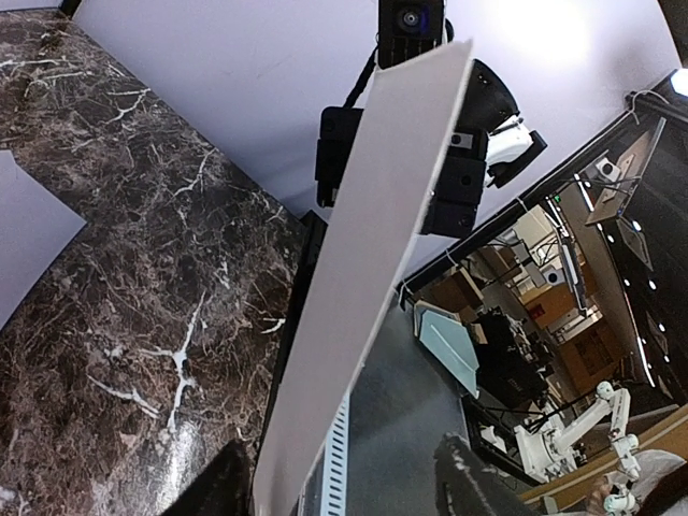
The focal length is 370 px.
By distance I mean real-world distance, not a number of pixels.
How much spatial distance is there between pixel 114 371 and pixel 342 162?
25.4 cm

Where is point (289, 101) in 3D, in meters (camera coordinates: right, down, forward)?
(-0.087, -0.300, 0.655)

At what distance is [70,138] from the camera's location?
14.30 inches

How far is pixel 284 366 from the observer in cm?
44.1

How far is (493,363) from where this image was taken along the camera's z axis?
3232 mm

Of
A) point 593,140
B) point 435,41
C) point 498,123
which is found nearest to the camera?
point 435,41

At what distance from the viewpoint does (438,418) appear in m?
0.647

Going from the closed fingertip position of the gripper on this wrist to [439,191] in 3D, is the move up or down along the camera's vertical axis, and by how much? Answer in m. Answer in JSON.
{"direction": "up", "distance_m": 0.095}

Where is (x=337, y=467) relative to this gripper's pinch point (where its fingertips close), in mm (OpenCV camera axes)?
(-1, 192, 299)

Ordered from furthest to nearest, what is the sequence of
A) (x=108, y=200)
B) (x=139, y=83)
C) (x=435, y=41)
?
(x=139, y=83), (x=108, y=200), (x=435, y=41)

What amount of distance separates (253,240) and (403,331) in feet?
1.276

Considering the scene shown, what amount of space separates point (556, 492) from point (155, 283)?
2.444 m

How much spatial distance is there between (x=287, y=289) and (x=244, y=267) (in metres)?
0.078

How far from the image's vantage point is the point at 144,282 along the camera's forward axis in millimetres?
353

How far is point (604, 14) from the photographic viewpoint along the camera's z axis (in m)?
0.487

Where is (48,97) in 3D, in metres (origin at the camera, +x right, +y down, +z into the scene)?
(-0.389, -0.220, 0.361)

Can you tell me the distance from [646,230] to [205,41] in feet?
17.080

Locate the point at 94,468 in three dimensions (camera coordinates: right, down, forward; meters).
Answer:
(-0.181, 0.156, 0.205)

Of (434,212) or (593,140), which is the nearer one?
(434,212)

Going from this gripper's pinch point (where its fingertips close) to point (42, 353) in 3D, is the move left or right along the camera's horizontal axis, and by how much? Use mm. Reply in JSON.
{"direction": "left", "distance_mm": 237}

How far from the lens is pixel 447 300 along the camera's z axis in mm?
3731

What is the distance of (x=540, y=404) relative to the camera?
3.459 metres

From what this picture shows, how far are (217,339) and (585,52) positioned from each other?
2.700 ft

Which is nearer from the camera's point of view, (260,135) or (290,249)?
(290,249)

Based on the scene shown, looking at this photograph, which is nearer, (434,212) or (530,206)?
(434,212)

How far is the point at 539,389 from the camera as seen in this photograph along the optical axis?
3.336 metres

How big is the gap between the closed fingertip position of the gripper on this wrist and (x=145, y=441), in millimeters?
246
